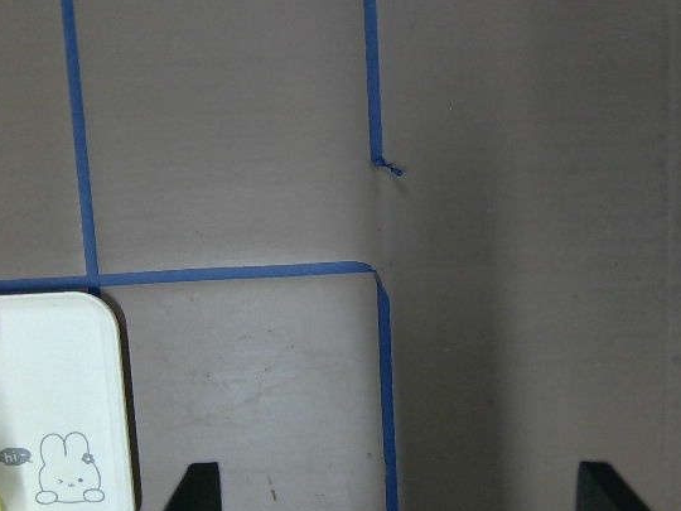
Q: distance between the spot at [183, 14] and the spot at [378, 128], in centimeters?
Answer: About 17.9 centimeters, straight-line.
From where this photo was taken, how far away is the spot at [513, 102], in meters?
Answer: It's 0.470 meters away.
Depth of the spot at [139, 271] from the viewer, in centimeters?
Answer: Approximately 49.0 centimeters.
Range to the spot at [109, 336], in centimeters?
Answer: It's roughly 49.1 centimeters from the lens.
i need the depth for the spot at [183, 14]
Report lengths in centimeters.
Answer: Roughly 47.1 centimeters from the viewpoint.
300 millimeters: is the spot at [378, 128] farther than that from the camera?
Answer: yes
